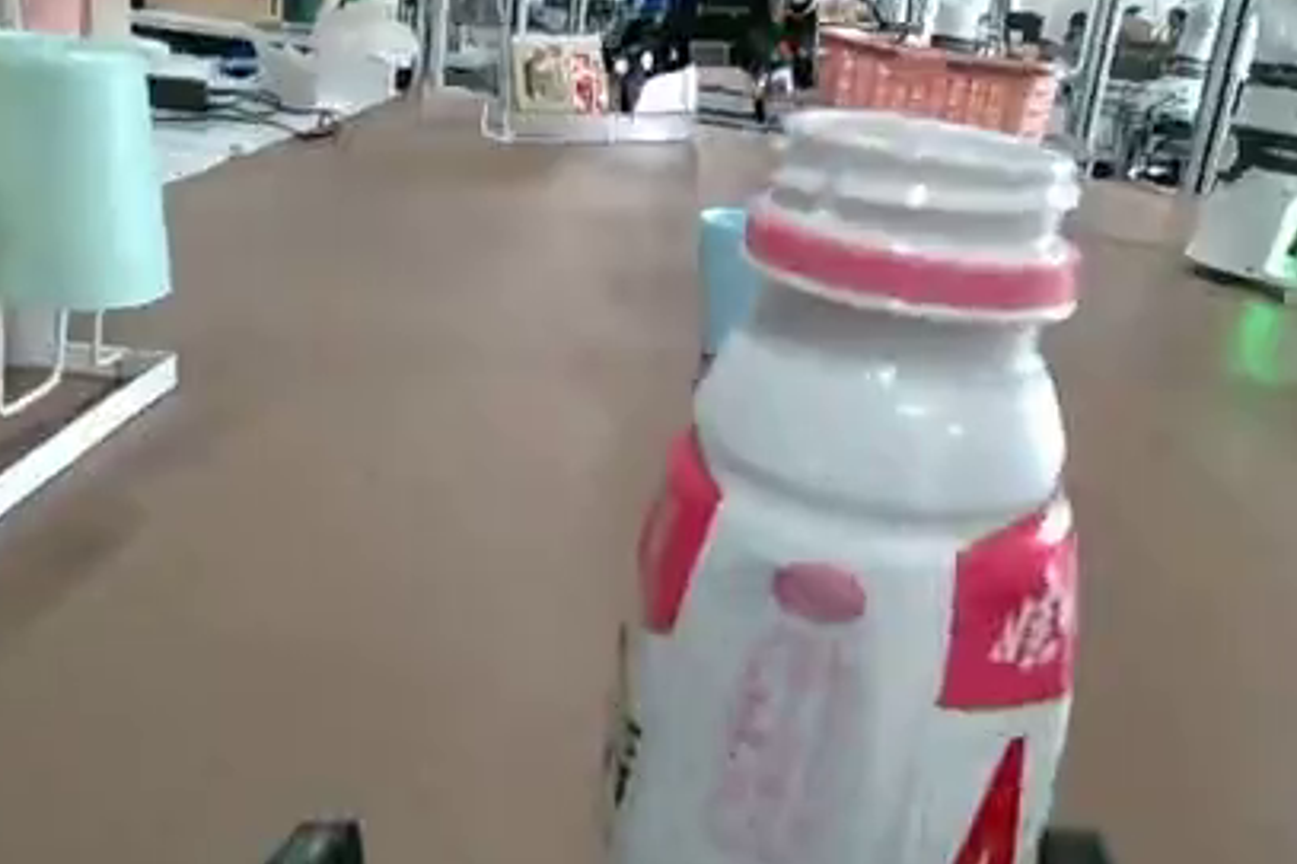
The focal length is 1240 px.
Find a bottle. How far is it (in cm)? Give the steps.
Location: (836, 741)
Opposite edges: (628, 641), (1066, 707)
Size in the image = √((1066 - 628)² + (707 - 641)²) = 443 px
Physical size ≈ 5.5 cm
Distance from the camera = focal length · physical size / size in the image = 1240 · 5.5 / 443 = 15.4 cm
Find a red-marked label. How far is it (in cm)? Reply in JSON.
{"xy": [1018, 575], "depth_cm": 14.4}
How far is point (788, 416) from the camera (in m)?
0.139
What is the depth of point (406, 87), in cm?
174.8
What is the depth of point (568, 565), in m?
0.458
